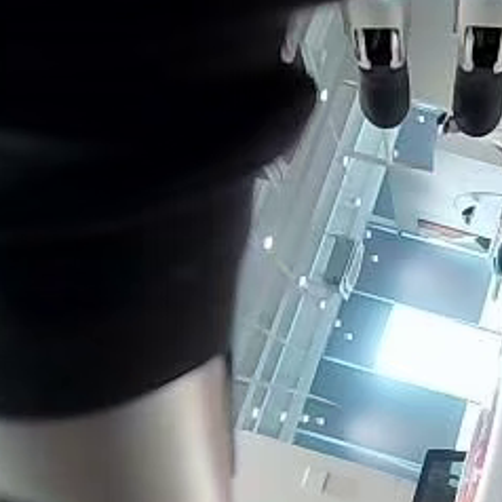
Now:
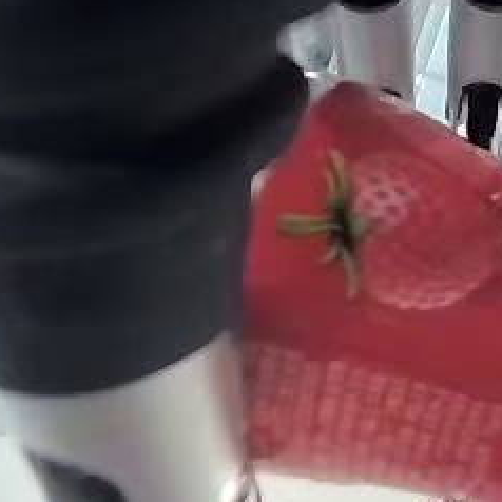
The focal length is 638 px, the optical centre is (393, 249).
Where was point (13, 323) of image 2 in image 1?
on the gripper
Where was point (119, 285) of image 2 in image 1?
on the gripper
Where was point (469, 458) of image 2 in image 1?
moved
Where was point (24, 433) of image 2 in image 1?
on the gripper
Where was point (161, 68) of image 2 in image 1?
on the gripper
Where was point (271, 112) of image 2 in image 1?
on the gripper
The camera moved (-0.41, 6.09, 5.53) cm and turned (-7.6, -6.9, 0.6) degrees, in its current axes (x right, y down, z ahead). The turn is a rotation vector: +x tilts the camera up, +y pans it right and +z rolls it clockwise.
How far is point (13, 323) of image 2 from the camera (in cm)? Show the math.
In image 1: it moves with the camera, so can't triangulate
Depth by eye ≈ 5.8 cm
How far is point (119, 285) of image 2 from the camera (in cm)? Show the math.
In image 1: it moves with the camera, so can't triangulate
Depth by eye ≈ 5.8 cm
